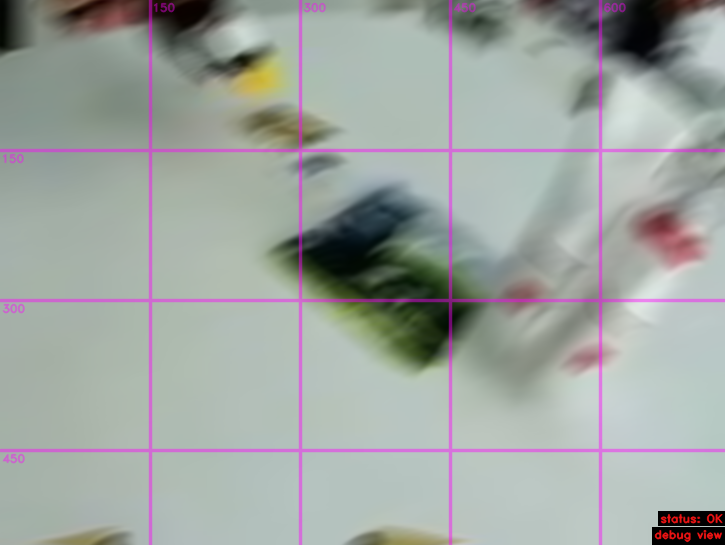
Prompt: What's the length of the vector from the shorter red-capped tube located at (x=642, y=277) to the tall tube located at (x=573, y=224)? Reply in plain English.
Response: Straight-line distance, the shorter red-capped tube located at (x=642, y=277) to the tall tube located at (x=573, y=224): 49 millimetres.

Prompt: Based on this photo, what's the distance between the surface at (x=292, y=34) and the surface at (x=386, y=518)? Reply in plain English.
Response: In the real scene, the surface at (x=292, y=34) and the surface at (x=386, y=518) are separated by 634 millimetres, point to point.

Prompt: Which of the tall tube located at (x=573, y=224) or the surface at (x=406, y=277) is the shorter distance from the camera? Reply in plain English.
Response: Of the tall tube located at (x=573, y=224) and the surface at (x=406, y=277), nearest the camera position is the tall tube located at (x=573, y=224).

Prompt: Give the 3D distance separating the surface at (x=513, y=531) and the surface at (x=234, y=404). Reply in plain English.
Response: The 3D distance between the surface at (x=513, y=531) and the surface at (x=234, y=404) comes to 154 millimetres.

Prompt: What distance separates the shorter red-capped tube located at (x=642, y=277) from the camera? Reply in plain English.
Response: The scene depth at the shorter red-capped tube located at (x=642, y=277) is 266 millimetres.

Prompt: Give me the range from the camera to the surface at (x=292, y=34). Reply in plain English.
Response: The depth of the surface at (x=292, y=34) is 675 millimetres.

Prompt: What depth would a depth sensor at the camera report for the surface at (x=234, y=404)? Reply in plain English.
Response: The distance from the camera to the surface at (x=234, y=404) is 233 millimetres.

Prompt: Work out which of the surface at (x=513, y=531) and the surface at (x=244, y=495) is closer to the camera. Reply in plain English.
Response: Measured from the camera, the closer of the surface at (x=513, y=531) and the surface at (x=244, y=495) is the surface at (x=244, y=495).

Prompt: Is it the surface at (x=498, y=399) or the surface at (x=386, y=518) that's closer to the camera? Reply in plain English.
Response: Comparing the surface at (x=498, y=399) with the surface at (x=386, y=518), the nearer to the camera is the surface at (x=386, y=518).

